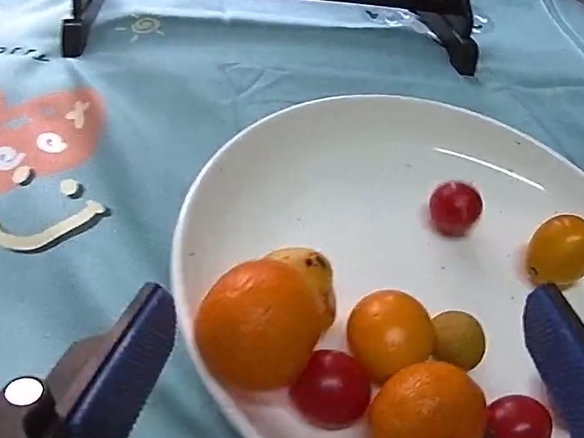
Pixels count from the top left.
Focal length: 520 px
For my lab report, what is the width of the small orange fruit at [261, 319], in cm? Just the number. 3.9
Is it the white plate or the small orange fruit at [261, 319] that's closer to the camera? small orange fruit
